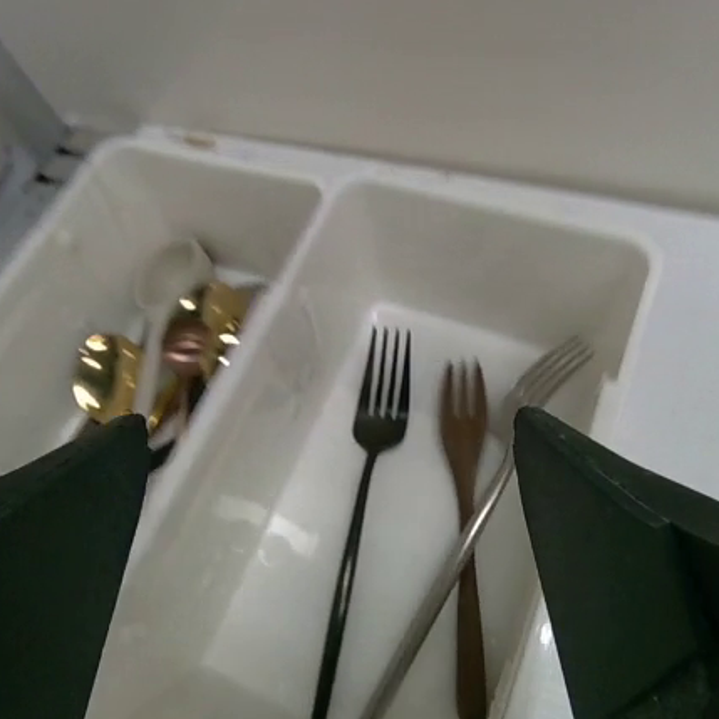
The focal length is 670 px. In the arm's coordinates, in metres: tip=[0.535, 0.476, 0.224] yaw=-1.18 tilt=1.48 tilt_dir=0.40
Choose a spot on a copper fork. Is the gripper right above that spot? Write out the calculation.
Copper fork: at (470, 637)
Spot straight below the gripper: (417, 603)
Offset right in the image ≈ 0.020 m
Offset up in the image ≈ -0.016 m
Image right, in the arm's axes = (cos(yaw), sin(yaw)) = (cos(-1.18), sin(-1.18)) = (0.381, -0.925)
Image up, in the arm's axes = (-sin(yaw), cos(yaw)) = (0.925, 0.381)
Move = offset right × image right + offset up × image up = 0.020 × (0.381, -0.925) + (-0.016) × (0.925, 0.381) = (-0.007, -0.025) m
New position = tip + move = (0.535, 0.476) + (-0.007, -0.025) = (0.528, 0.451) m
Distance to move = √((-0.007)² + (-0.025)²) = 0.026 m
Lined up (within 0.02 m)? 0.026 ≥ 0.02, so no
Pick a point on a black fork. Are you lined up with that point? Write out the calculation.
Black fork: at (382, 423)
Spot straight below the gripper: (417, 603)
Offset right in the image ≈ -0.010 m
Offset up in the image ≈ 0.081 m
Image right, in the arm's axes = (cos(yaw), sin(yaw)) = (cos(-1.18), sin(-1.18)) = (0.381, -0.925)
Image up, in the arm's axes = (-sin(yaw), cos(yaw)) = (0.925, 0.381)
Move = offset right × image right + offset up × image up = -0.010 × (0.381, -0.925) + 0.081 × (0.925, 0.381) = (0.071, 0.040) m
New position = tip + move = (0.535, 0.476) + (0.071, 0.040) = (0.606, 0.516) m
Distance to move = √(0.071² + 0.040²) = 0.081 m
Lined up (within 0.02 m)? 0.081 ≥ 0.02, so no
